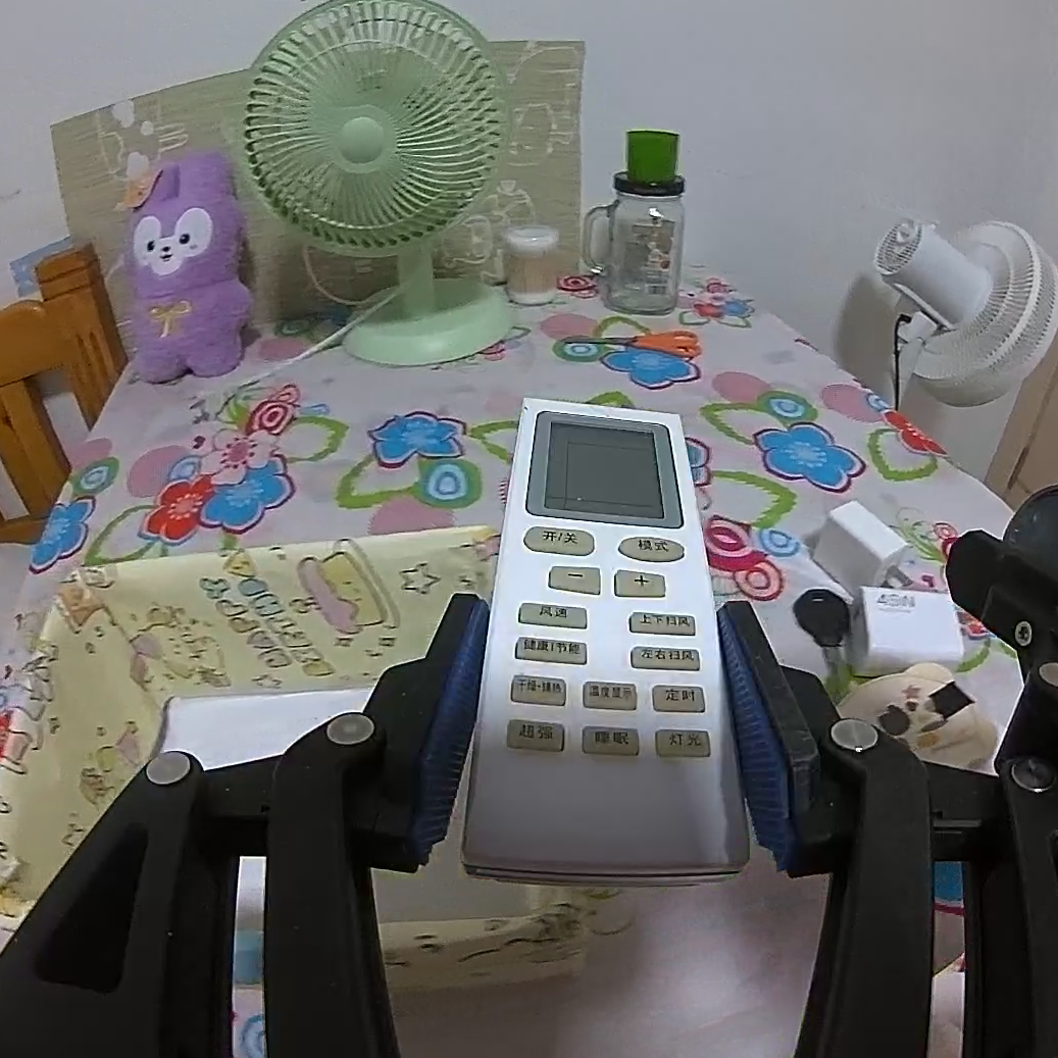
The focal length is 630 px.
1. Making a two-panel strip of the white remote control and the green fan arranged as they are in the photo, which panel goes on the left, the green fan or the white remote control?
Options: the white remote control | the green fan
the green fan
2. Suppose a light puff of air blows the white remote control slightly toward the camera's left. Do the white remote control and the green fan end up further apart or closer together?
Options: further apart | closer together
closer together
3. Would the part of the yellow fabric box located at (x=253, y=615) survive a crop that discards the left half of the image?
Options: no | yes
no
